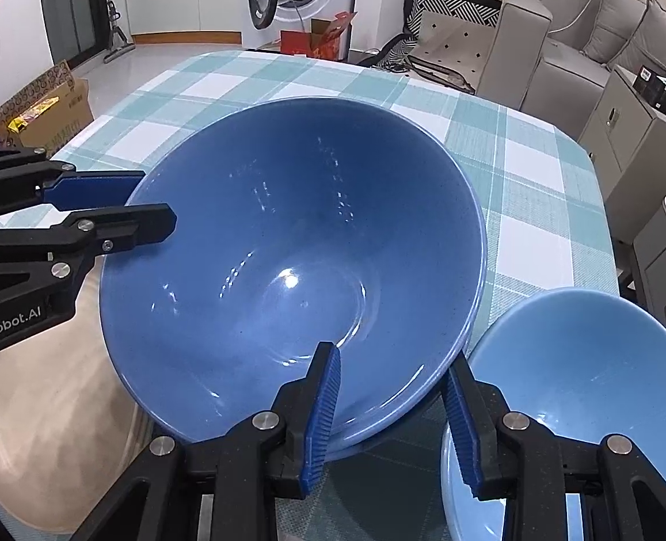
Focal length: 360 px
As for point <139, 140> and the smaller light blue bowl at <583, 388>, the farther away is point <139, 140>.
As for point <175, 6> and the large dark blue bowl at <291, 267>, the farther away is point <175, 6>.
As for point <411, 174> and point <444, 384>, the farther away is point <411, 174>.
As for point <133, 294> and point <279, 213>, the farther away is point <279, 213>.
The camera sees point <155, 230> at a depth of 5.9 inches.
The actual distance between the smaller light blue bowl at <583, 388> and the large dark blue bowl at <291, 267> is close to 7.7 inches.
